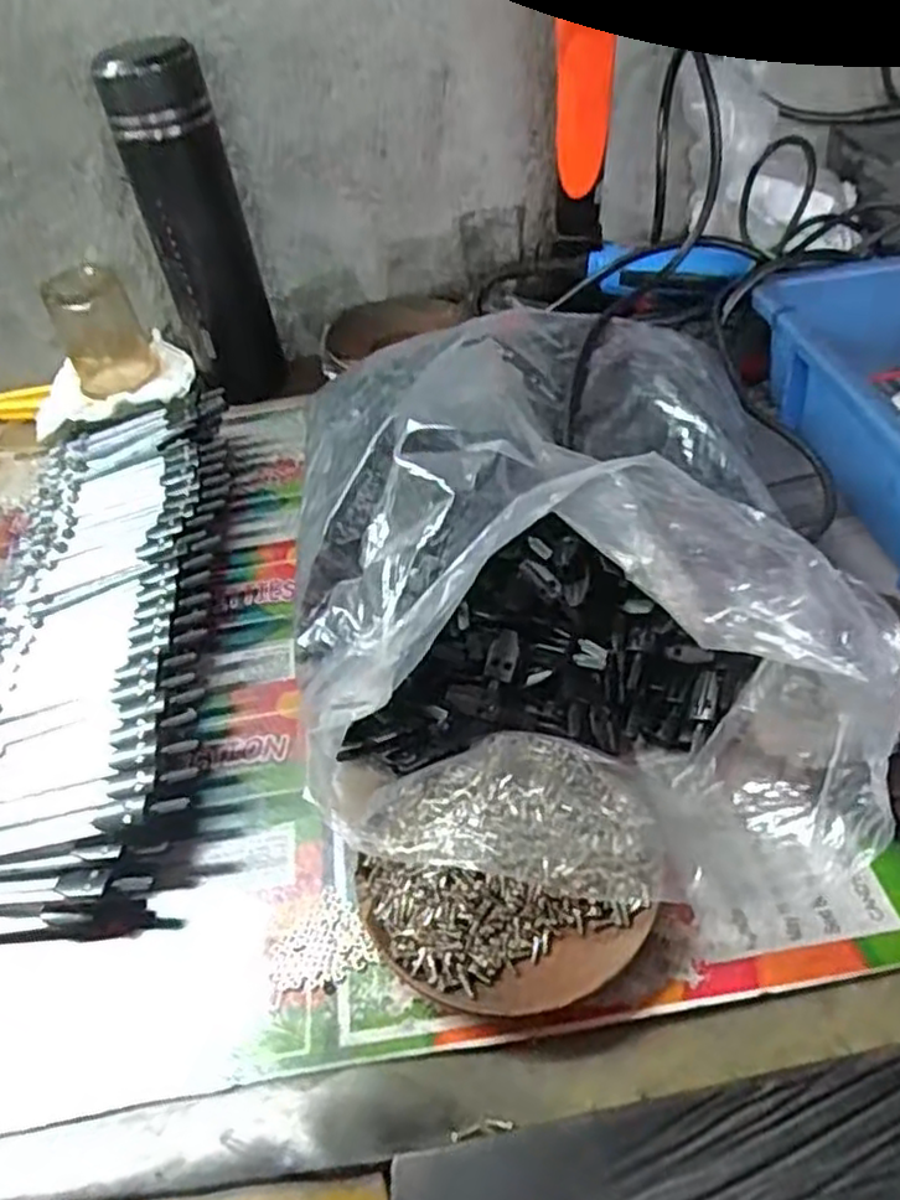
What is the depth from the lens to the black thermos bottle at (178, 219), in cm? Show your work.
Edges: (134, 40), (263, 400)
Physical size across the view ≈ 26.3 cm
Size in pixels = √((263 - 134)² + (400 - 40)²) = 382 px
Focal length ≈ 830 px
Distance from the camera = focal length × physical size / size in pixels = 830 × 26.3 / 382 = 57.1 cm
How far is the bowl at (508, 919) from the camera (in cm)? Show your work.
Edges: (359, 904), (657, 906)
Physical size across the view ≈ 11.4 cm
Size in pixels = √((657 - 359)² + (906 - 904)²) = 298 px
Distance from the camera = focal length × physical size / size in pixels = 830 × 11.4 / 298 = 31.8 cm
